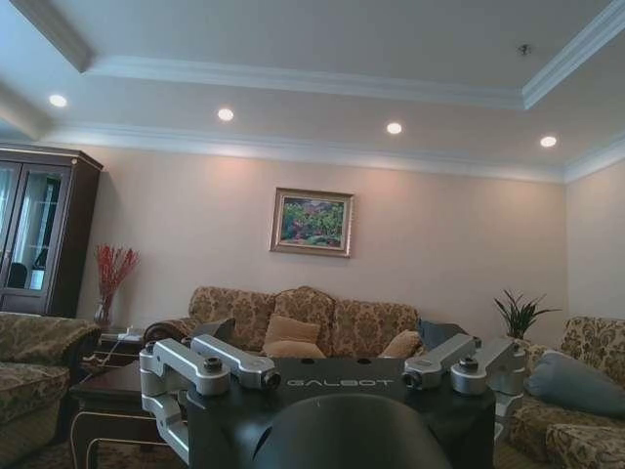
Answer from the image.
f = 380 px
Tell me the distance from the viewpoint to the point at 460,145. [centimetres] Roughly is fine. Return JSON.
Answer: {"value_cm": 372}
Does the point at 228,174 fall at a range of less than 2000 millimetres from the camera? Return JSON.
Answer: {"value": false}
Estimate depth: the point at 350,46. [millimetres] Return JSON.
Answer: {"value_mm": 2600}
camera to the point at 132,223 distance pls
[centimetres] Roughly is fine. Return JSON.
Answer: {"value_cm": 376}
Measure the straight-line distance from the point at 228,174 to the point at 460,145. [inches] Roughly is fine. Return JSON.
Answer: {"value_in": 91}
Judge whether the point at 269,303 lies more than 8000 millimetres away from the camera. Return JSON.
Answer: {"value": false}
